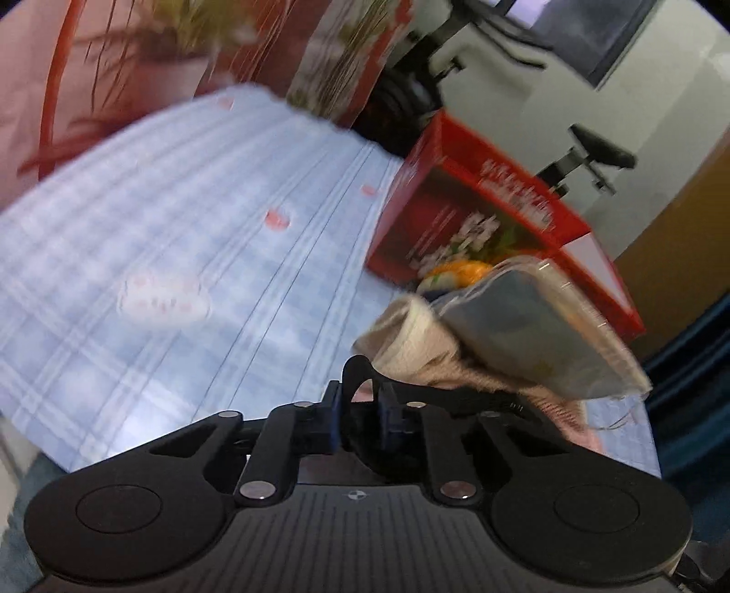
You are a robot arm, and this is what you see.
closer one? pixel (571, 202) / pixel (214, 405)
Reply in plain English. Closer: pixel (214, 405)
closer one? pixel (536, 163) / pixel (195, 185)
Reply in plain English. Closer: pixel (195, 185)
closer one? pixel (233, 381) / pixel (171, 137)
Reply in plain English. Closer: pixel (233, 381)
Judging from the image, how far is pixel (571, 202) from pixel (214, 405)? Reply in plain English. roughly 143 cm
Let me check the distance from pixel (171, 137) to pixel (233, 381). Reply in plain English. Straight line: 31 cm.
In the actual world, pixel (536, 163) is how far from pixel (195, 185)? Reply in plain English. roughly 129 cm
